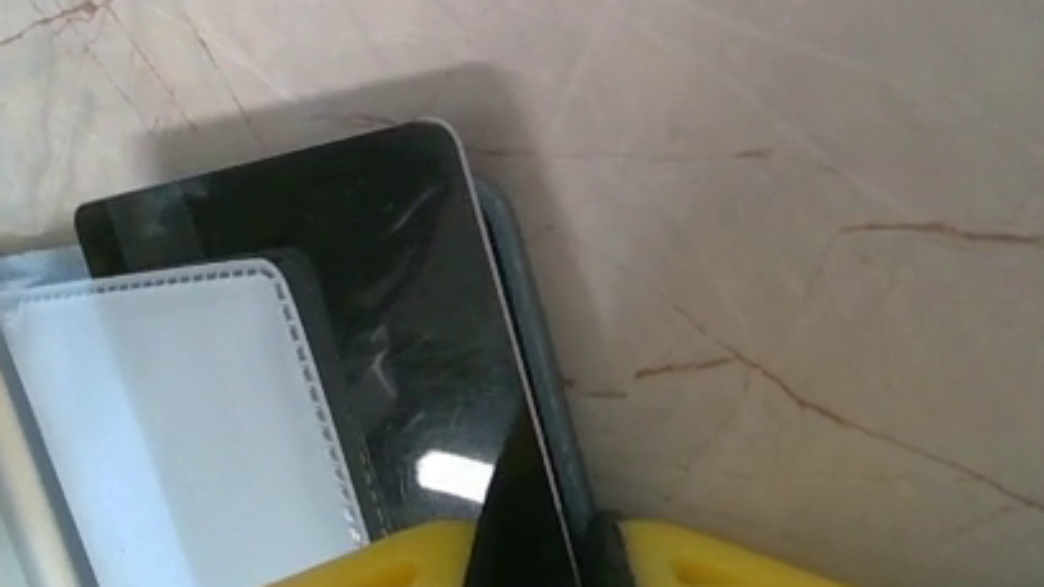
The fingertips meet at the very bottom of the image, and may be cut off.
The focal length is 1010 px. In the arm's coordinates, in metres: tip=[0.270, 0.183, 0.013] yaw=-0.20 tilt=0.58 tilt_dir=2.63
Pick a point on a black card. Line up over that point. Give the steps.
Black card: at (366, 320)
Where the gripper would land: (547, 573)
Offset right in the image ≈ -0.018 m
Offset up in the image ≈ 0.023 m
Image right, in the arm's axes = (cos(yaw), sin(yaw)) = (cos(-0.20), sin(-0.20)) = (0.980, -0.199)
Image up, in the arm's axes = (-sin(yaw), cos(yaw)) = (0.199, 0.980)
Move = offset right · image right + offset up · image up = -0.018 · (0.980, -0.199) + 0.023 · (0.199, 0.980) = (-0.013, 0.026) m
New position = tip + move = (0.270, 0.183) + (-0.013, 0.026) = (0.257, 0.209) m
Length of the move = √((-0.013)² + 0.026²) = 0.029 m
Lined up already (within 0.02 m)? 0.029 ≥ 0.02, so no
